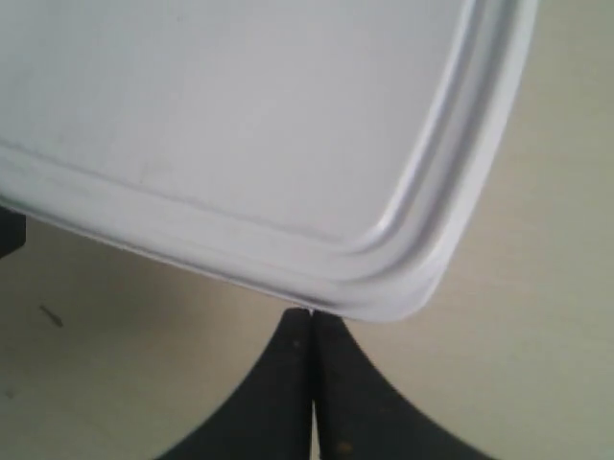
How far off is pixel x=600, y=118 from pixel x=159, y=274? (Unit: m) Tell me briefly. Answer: Roughly 0.182 metres.
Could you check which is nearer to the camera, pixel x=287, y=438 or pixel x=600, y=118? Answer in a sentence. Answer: Pixel x=287, y=438 is in front.
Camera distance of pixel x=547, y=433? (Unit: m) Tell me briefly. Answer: Maybe 0.157 metres.
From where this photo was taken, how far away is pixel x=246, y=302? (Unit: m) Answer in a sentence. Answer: It's roughly 0.187 metres from the lens.
